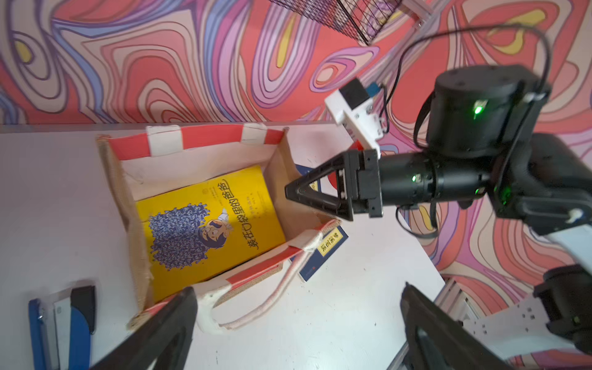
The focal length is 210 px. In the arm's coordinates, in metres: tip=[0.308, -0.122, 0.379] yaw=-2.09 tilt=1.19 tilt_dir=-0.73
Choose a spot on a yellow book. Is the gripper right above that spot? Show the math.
Yellow book: pixel (210, 224)
Spot straight below the gripper: (198, 340)
Offset right in the picture ~ -0.033 m (measured parallel to the ground, though from here the point appears right of the landing spot)
Offset up in the picture ~ 0.143 m
Picture right, in the arm's axes = (cos(yaw), sin(yaw)) = (cos(-2.09), sin(-2.09)) = (-0.496, -0.868)
Picture up, in the arm's axes = (-sin(yaw), cos(yaw)) = (0.868, -0.496)
Move = offset right * picture right + offset up * picture up = -0.033 * (-0.496, -0.868) + 0.143 * (0.868, -0.496) = (0.140, -0.042) m
Target = tip + move = (0.308, -0.122) + (0.140, -0.042) = (0.448, -0.164) m
Length of the move = sqrt(0.140**2 + (-0.042)**2) = 0.146 m
Lined up (within 0.02 m)? 0.146 >= 0.02, so no
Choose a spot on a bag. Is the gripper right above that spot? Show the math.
Bag: pixel (159, 161)
Spot straight below the gripper: (198, 340)
Offset right in the picture ~ -0.117 m
Offset up in the picture ~ 0.167 m
Picture right, in the arm's axes = (cos(yaw), sin(yaw)) = (cos(-2.09), sin(-2.09)) = (-0.496, -0.868)
Picture up, in the arm's axes = (-sin(yaw), cos(yaw)) = (0.868, -0.496)
Move = offset right * picture right + offset up * picture up = -0.117 * (-0.496, -0.868) + 0.167 * (0.868, -0.496) = (0.203, 0.019) m
Target = tip + move = (0.308, -0.122) + (0.203, 0.019) = (0.511, -0.103) m
Length of the move = sqrt(0.203**2 + 0.019**2) = 0.204 m
Lined up (within 0.02 m)? 0.204 >= 0.02, so no
